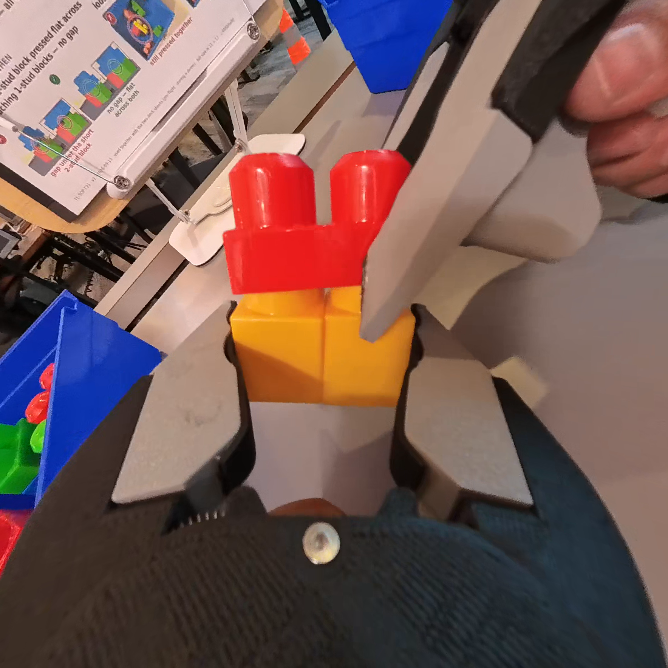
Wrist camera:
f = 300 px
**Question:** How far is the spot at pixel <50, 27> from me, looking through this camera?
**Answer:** about 8.8 in

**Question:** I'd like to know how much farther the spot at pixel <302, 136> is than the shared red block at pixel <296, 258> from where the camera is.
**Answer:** about 12.1 in

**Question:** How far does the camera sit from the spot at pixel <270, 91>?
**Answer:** about 120.3 in

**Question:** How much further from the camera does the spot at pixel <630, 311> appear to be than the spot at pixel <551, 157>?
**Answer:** about 2.5 in

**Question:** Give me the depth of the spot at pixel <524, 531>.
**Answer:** about 2.2 in

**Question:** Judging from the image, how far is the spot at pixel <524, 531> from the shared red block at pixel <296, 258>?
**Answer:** about 3.3 in

